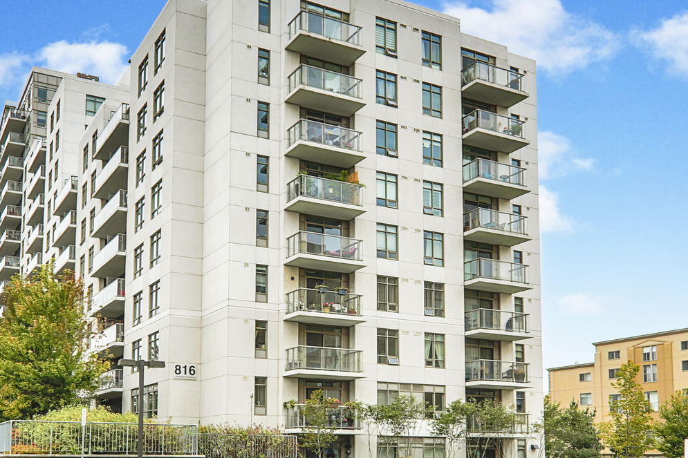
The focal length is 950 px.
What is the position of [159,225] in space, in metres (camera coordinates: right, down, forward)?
(-9.29, -0.18, 47.80)

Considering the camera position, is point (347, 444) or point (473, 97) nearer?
point (347, 444)

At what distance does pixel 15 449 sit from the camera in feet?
103

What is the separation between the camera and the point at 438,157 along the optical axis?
165 feet

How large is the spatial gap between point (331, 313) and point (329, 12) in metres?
15.5

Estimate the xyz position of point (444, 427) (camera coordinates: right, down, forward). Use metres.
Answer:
(4.76, 9.46, 45.11)

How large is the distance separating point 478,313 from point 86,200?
1132 inches

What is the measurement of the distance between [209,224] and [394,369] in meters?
11.4

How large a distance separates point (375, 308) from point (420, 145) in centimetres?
920

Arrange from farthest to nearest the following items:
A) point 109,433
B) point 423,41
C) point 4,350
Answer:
point 423,41 → point 4,350 → point 109,433

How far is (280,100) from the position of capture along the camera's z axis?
45.9 metres

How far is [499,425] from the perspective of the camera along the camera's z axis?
151ft

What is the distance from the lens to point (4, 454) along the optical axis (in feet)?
104

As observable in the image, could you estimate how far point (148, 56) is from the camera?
52.0 metres

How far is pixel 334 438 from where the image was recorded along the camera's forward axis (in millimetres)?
42111

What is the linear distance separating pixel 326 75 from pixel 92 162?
2321cm

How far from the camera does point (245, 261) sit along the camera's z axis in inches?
1718

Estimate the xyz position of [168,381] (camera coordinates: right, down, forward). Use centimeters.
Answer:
(-826, 718, 4474)

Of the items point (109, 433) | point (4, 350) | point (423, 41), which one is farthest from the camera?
point (423, 41)

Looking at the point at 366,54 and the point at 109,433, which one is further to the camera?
the point at 366,54

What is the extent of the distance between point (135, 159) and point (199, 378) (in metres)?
14.3

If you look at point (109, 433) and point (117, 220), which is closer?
point (109, 433)

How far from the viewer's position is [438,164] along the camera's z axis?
50.0 meters
